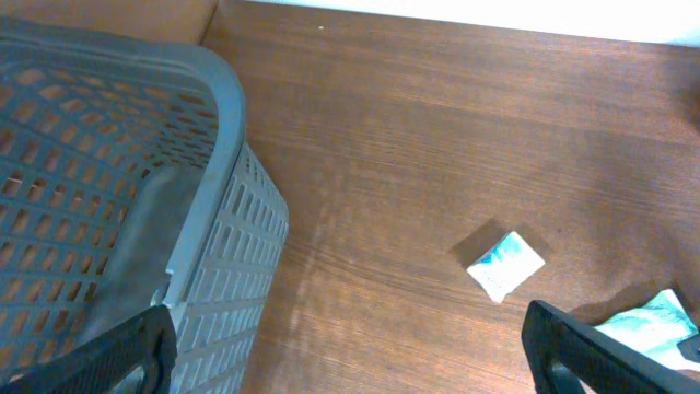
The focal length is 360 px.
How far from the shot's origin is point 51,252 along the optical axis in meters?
0.408

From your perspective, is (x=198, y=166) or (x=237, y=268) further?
(x=198, y=166)

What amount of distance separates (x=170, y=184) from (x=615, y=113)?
0.647 meters

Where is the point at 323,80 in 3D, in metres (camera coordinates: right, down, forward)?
(-0.044, -0.187, 0.565)

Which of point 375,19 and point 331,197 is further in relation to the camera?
point 375,19

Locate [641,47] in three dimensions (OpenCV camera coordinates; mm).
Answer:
(416, -215, 503)

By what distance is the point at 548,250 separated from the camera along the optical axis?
1.466ft

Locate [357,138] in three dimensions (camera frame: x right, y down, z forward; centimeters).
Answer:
(0.9, -8.9, 52.9)

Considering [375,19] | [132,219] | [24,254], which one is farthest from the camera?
[375,19]

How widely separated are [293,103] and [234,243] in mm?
322

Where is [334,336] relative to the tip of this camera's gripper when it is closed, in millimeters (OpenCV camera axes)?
(-21, 144, 361)

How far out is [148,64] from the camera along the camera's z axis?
0.889ft

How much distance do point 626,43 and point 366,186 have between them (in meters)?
0.429

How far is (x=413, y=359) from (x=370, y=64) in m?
0.432

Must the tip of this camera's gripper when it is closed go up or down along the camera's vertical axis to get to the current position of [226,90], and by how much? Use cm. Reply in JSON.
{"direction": "up", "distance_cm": 10.7}

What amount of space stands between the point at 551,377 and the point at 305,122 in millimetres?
508

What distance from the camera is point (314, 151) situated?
53.3cm

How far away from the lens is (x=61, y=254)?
0.420 m

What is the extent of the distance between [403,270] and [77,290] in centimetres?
42.3

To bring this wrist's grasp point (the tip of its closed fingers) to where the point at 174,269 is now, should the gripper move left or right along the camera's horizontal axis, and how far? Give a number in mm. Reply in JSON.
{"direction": "left", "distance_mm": 103}

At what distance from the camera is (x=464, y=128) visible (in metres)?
0.508

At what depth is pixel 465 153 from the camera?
1.632 feet

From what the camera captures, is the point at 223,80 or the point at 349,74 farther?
the point at 349,74

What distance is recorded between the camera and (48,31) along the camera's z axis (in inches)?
11.36

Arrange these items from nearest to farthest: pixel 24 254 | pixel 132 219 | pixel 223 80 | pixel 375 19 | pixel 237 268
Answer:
pixel 223 80, pixel 237 268, pixel 24 254, pixel 132 219, pixel 375 19

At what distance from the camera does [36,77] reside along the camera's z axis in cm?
34.0

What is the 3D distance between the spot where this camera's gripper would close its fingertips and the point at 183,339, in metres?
0.207
